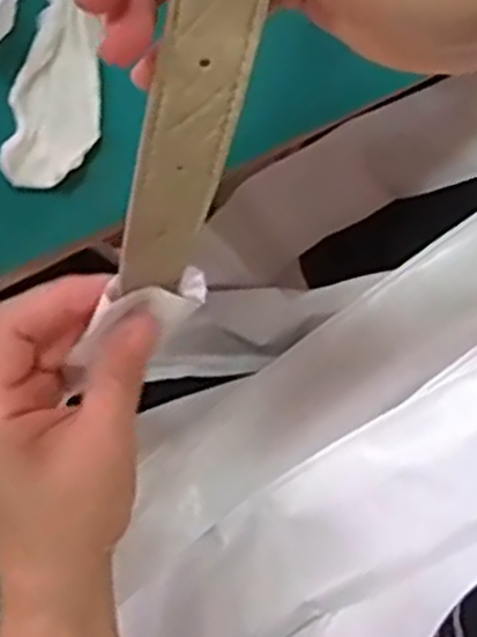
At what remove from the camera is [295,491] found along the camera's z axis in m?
0.390

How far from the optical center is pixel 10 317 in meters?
0.312

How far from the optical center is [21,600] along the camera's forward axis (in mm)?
342

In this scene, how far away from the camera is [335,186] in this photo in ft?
1.826

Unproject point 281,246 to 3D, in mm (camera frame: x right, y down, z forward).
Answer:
(27, -47, 556)

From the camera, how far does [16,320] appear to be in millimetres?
312

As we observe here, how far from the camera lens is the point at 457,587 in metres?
0.352

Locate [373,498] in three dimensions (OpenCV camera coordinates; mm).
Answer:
(55, 70, 373)

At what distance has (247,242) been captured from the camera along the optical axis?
55.4 cm

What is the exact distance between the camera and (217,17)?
7.91 inches

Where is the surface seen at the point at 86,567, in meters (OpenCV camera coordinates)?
(-0.055, 0.087, 0.340)

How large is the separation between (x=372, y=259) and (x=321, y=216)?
376 mm

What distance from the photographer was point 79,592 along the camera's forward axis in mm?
341

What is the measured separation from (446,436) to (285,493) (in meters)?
0.073
